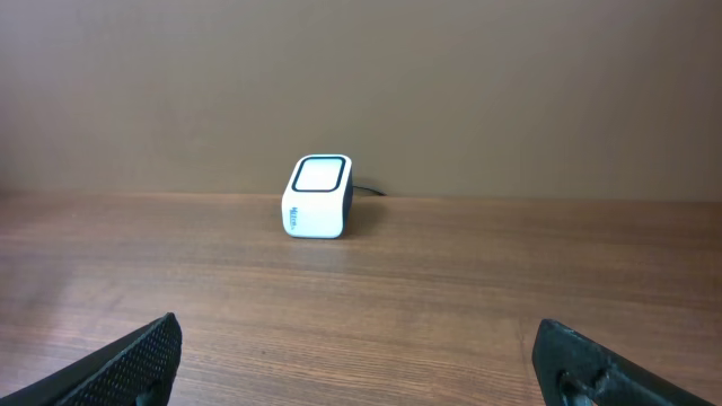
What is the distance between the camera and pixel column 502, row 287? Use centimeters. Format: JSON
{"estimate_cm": 40.1}

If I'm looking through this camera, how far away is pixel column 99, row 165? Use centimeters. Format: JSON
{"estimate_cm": 75.7}

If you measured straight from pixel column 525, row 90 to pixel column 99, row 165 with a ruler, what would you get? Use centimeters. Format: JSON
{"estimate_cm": 82.0}

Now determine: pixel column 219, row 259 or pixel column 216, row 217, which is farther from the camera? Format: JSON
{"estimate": "pixel column 216, row 217"}

